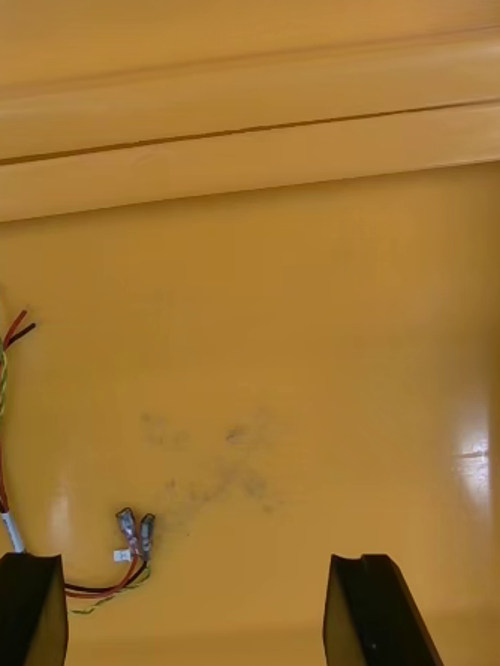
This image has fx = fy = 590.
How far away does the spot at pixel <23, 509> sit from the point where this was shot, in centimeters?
Roughly 26.8 cm
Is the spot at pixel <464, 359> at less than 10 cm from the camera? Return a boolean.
False
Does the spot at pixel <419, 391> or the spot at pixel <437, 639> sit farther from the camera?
The spot at pixel <437, 639>
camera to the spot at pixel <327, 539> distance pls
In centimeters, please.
Roughly 28.5 cm
